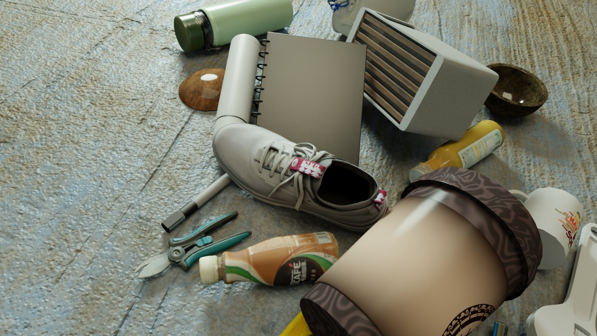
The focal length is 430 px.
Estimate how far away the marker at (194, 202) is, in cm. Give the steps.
Edges: (164, 229), (229, 176)
Real span across the line of sight ≈ 11.7 cm
Span in the image = sqrt((229 - 164)^2 + (229 - 176)^2) = 84 px
Distance from the camera = focal length * real span / span in the image = 430 * 11.7 / 84 = 59.9 cm
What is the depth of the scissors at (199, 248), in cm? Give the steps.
Edges: (134, 271), (236, 216)
Real span across the line of sight ≈ 14.8 cm
Span in the image = sqrt((236 - 134)^2 + (271 - 216)^2) = 116 px
Distance from the camera = focal length * real span / span in the image = 430 * 14.8 / 116 = 54.9 cm
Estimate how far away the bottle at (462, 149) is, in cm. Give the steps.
Edges: (410, 182), (501, 126)
Real span across the line of sight ≈ 16.9 cm
Span in the image = sqrt((501 - 410)^2 + (182 - 126)^2) = 107 px
Distance from the camera = focal length * real span / span in the image = 430 * 16.9 / 107 = 67.9 cm
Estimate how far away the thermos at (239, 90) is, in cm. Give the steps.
Edges: (246, 34), (232, 123)
Real span across the line of sight ≈ 14.7 cm
Span in the image = sqrt((246 - 232)^2 + (123 - 34)^2) = 90 px
Distance from the camera = focal length * real span / span in the image = 430 * 14.7 / 90 = 70.2 cm
